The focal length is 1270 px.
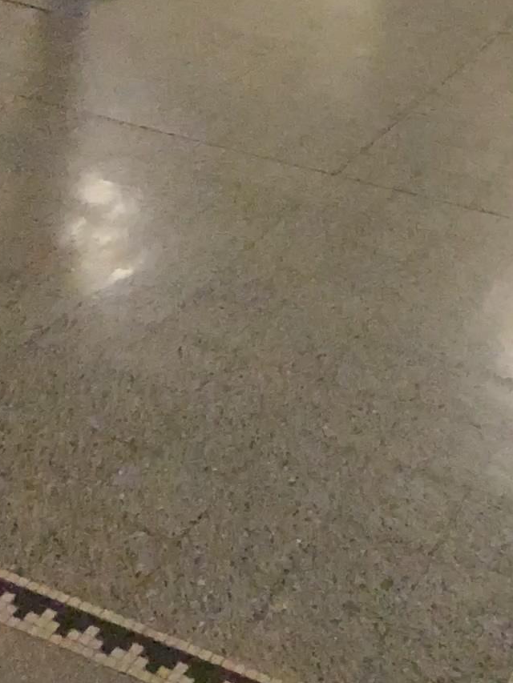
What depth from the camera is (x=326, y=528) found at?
89.4 inches

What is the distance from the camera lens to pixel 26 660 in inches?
77.5

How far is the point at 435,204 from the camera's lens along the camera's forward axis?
3458mm

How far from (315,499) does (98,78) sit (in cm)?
223

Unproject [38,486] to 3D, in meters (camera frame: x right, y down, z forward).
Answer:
(-0.39, 0.26, 2.33)

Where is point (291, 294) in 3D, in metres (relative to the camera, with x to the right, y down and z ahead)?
(0.08, -0.11, 2.99)

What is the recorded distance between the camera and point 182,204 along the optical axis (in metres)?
3.38

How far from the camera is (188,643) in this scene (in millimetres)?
2015

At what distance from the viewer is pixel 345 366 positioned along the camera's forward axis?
2729 mm

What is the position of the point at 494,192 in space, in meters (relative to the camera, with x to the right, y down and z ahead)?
(0.67, -0.42, 3.54)

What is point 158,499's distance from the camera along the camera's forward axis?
2.32m

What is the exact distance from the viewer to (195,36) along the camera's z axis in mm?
4557

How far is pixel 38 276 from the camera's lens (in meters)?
3.00
